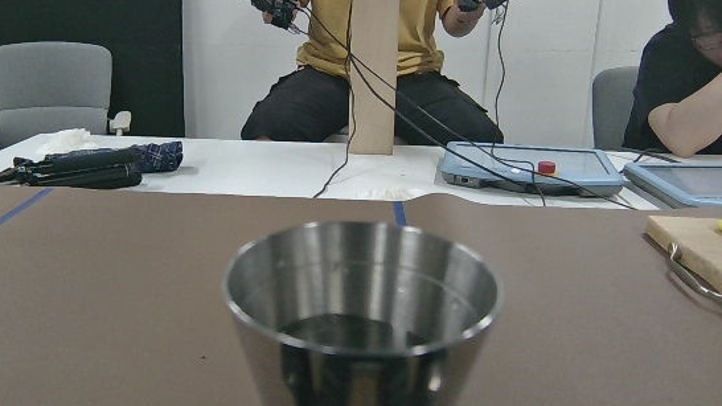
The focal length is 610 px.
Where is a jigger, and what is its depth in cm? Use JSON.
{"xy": [384, 388], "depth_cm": 17.6}
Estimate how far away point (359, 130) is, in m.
1.27
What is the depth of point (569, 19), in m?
2.40
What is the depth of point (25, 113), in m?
2.28
